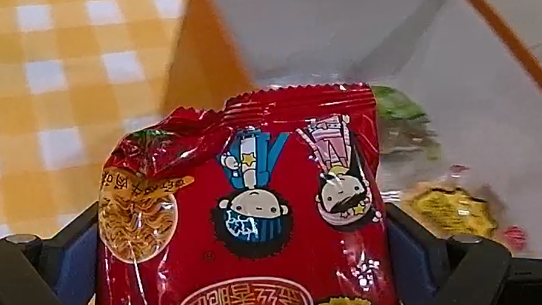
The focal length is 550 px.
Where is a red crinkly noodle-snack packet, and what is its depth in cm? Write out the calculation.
Position in the image: (245, 235)
Endpoints: (99, 233), (385, 231)
Apparent size = √((385 − 99)² + (233 − 231)²) = 286 px
Physical size ≈ 6.3 cm
Distance from the camera = focal length × physical size / apparent size = 550 × 6.3 / 286 = 12.1 cm
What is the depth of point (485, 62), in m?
0.373
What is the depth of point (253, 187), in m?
0.120
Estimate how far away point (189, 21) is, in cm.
30.1
